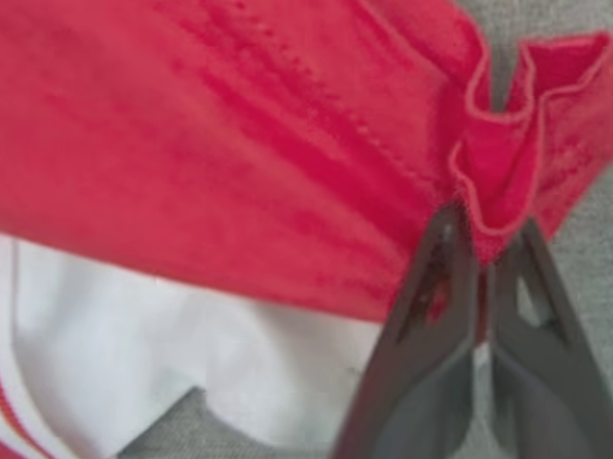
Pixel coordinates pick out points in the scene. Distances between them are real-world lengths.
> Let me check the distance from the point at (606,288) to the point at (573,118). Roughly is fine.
0.03 meters
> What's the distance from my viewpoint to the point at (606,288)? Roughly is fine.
0.11 meters
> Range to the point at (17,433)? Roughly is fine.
0.15 meters
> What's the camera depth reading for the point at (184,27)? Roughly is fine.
0.12 meters
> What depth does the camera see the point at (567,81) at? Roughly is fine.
0.10 meters
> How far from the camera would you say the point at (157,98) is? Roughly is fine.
0.12 meters
